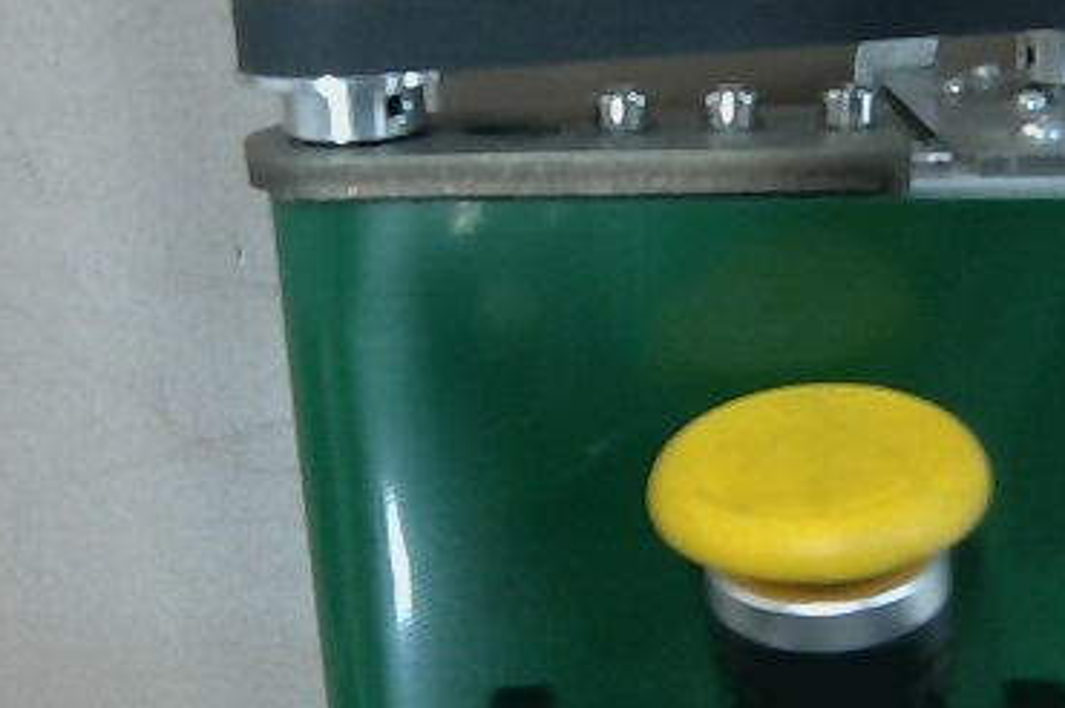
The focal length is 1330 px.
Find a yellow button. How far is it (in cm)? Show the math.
Location: (807, 482)
Opposite edges: (651, 483), (988, 483)
Size in pixels = 988 - 651 = 337 px
True size ≈ 3.9 cm
Distance from the camera = focal length × true size / size in pixels = 1330 × 3.9 / 337 = 15.4 cm
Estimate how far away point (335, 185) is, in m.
0.161
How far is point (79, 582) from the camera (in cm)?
25.8
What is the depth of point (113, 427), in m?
0.247
